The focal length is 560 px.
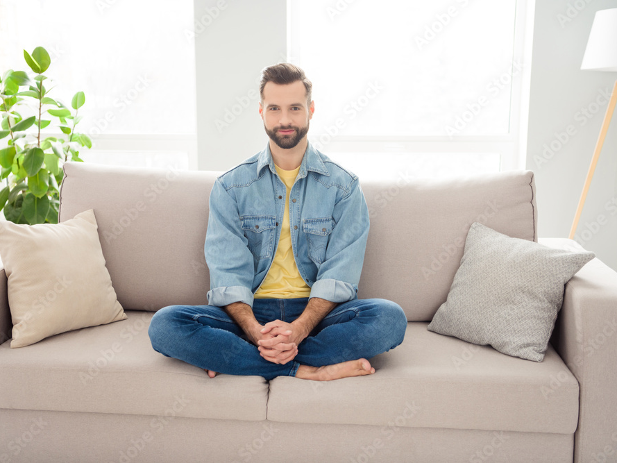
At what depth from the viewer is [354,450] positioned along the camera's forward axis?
163cm

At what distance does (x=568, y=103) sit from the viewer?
2.97 meters

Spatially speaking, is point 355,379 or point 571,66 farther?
point 571,66

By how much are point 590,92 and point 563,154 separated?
1.10 feet

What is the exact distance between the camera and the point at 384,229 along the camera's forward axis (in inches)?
79.3

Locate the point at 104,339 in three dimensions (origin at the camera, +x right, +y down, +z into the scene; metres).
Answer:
(-0.64, 0.34, 1.76)

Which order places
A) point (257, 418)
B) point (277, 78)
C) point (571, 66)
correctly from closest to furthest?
1. point (257, 418)
2. point (277, 78)
3. point (571, 66)

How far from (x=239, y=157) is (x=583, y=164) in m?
1.85

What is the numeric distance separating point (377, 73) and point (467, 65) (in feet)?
1.62

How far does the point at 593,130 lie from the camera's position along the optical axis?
2992mm

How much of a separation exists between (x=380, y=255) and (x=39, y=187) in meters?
1.73

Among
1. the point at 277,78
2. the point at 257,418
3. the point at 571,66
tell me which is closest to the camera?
the point at 257,418

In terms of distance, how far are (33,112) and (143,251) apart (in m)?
1.80

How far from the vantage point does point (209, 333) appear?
162cm

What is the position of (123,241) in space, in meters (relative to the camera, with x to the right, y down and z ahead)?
(-0.67, 0.04, 2.02)

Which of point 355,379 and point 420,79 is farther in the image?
point 420,79

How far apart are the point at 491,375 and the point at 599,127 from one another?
77.1 inches

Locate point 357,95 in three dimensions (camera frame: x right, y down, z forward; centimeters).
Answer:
(28, -77, 321)

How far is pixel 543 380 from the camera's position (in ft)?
5.18

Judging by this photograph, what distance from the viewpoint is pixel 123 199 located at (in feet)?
6.71

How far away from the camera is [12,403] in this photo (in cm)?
164

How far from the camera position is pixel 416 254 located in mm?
2002

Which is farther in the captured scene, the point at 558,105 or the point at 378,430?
the point at 558,105
